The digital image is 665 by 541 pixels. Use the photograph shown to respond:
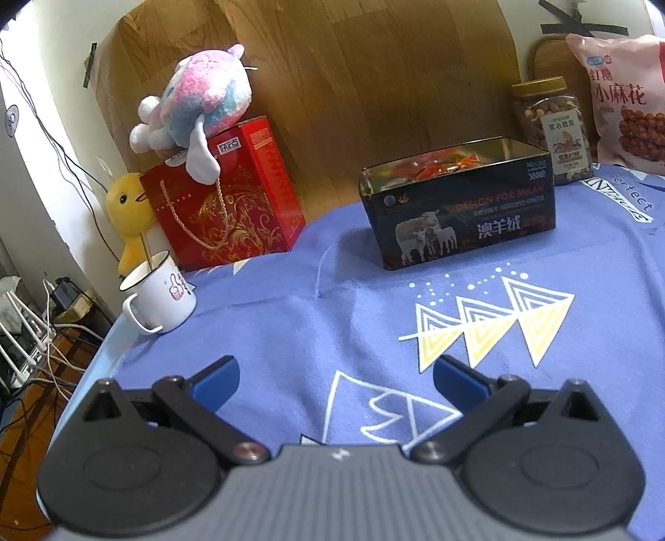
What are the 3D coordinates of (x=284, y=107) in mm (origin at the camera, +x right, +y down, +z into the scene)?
(-91, -286, 431)

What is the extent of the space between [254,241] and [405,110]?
1.008ft

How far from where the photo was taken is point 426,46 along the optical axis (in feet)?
1.12

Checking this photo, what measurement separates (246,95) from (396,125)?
0.23m

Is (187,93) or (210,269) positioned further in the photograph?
(210,269)

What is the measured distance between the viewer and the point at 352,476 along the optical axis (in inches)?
2.03

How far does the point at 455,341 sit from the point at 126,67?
2.232 ft

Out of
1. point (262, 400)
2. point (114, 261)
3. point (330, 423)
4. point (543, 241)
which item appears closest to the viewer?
point (330, 423)

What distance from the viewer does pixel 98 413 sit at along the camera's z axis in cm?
6.6

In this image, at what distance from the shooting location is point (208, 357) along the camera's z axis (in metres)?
0.30

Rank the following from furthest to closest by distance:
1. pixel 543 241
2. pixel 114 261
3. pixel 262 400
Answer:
pixel 114 261 → pixel 543 241 → pixel 262 400

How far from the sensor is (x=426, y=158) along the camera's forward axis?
364mm

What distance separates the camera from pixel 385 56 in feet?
1.19

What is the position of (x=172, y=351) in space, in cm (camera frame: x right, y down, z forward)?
(-20.2, 7.8, 32.8)

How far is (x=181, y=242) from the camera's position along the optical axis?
1.493ft

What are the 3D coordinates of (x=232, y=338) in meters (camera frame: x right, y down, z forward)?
(-0.114, 0.055, 0.310)

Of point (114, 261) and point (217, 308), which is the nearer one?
point (217, 308)

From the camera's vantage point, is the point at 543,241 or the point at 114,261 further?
the point at 114,261

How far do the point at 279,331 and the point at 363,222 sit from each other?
0.20m

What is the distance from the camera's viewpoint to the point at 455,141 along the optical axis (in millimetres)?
436

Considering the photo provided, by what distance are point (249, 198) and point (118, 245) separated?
1.501 feet

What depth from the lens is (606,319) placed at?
167 mm

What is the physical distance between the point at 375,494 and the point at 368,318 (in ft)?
0.72
